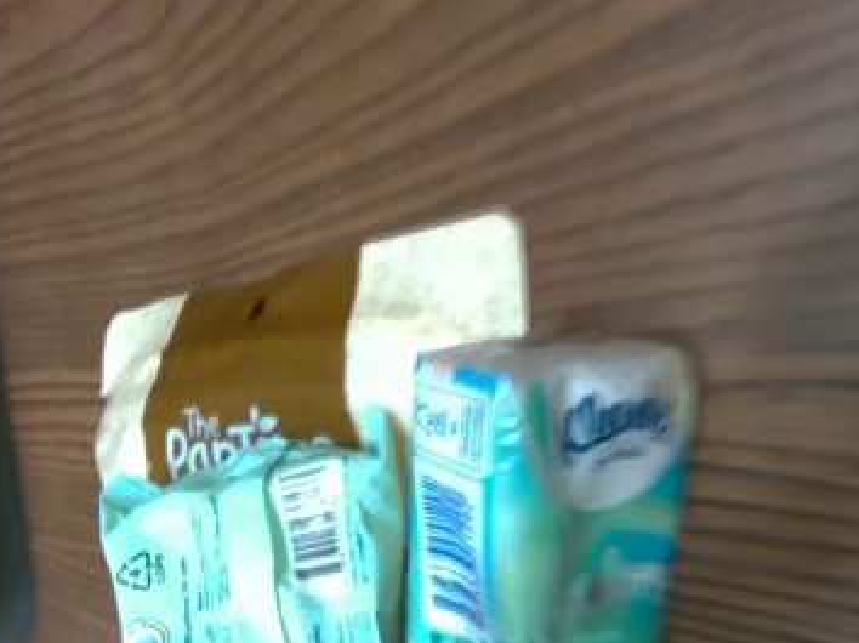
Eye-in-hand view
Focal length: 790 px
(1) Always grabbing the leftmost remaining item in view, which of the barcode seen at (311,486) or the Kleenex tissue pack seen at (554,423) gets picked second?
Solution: The Kleenex tissue pack
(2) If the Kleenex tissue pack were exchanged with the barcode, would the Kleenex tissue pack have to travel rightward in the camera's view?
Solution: No
